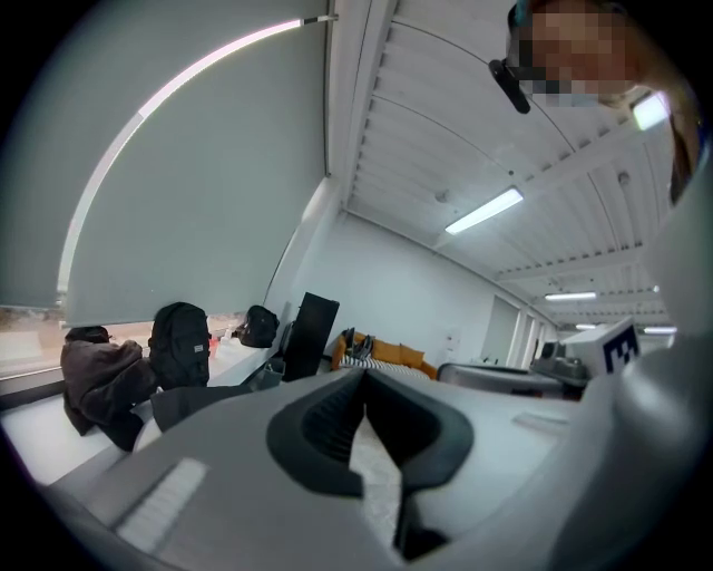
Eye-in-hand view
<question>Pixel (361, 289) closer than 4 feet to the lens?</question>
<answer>No</answer>
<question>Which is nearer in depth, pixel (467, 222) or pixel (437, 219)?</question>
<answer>pixel (467, 222)</answer>
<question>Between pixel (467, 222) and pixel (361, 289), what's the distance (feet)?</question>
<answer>6.2</answer>
